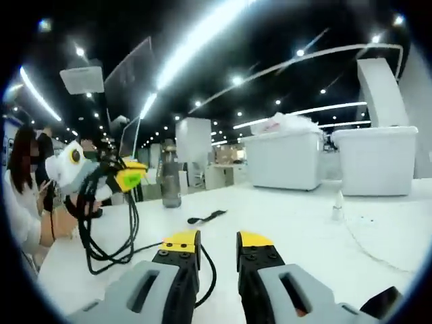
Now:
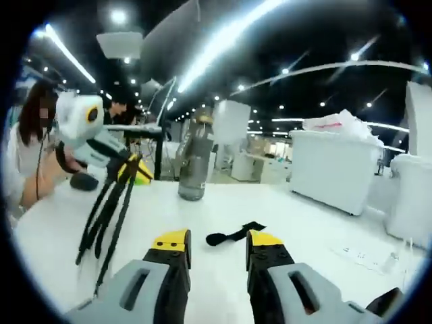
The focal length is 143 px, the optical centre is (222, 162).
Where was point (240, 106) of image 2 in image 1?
[201, 122]
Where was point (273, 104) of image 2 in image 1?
[232, 112]
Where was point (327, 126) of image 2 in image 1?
[270, 128]
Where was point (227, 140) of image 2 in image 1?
[194, 156]
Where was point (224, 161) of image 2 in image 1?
[196, 177]
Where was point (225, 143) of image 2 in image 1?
[193, 160]
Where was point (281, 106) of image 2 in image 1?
[239, 114]
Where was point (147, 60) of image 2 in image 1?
[112, 98]
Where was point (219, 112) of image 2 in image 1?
[182, 131]
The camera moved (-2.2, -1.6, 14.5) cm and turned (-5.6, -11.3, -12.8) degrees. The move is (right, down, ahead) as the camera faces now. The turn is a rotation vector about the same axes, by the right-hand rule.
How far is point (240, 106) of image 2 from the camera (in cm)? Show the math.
In image 1: (201, 122)
Lens distortion: small
Corrected for the turn = (201, 122) rotated by (5.6, 11.3, 12.8) degrees = (240, 106)
Shift in x = 240 - 240 = 0 px, too small to triangulate
Depth by eye ~ 499.3 cm
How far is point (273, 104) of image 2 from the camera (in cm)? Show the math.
In image 1: (232, 112)
Lens distortion: too large to triangulate
Depth by eye ~ 462.5 cm
